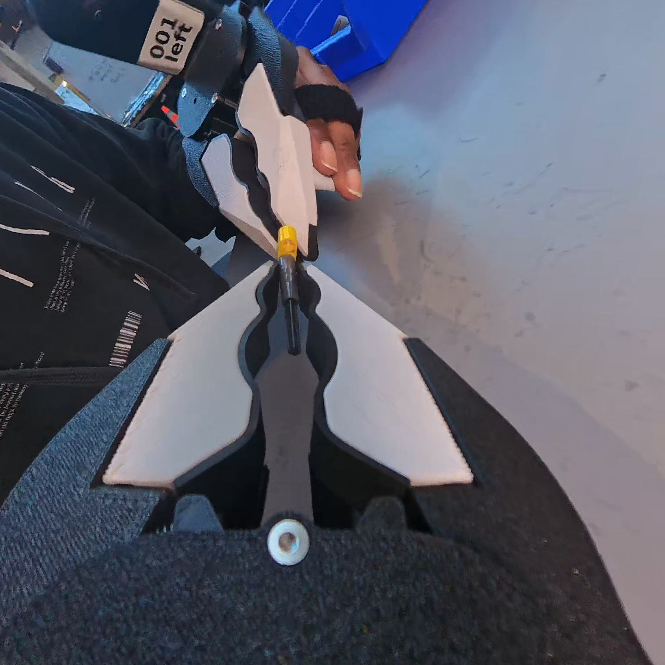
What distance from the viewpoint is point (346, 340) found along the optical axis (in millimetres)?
96

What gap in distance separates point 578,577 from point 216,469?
0.183 feet

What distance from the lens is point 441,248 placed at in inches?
8.06

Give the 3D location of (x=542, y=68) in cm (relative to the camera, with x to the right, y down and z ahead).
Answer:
(12.2, -15.8, 22.2)

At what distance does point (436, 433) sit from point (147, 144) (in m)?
0.436

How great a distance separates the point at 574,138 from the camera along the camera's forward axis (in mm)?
184

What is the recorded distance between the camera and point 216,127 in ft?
0.651

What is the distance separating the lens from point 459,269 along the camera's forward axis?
0.628 feet

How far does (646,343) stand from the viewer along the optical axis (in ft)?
0.434

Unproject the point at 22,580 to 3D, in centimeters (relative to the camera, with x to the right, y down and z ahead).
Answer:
(-4.3, 3.4, 4.9)

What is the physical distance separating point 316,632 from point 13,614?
39 millimetres

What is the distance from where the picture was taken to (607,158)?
0.558 feet

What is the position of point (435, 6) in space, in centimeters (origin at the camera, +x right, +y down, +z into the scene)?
(10.1, -32.9, 35.8)

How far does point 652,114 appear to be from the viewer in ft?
0.544

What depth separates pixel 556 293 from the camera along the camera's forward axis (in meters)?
0.157

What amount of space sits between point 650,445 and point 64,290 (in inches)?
11.64

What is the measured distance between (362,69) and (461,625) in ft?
1.526
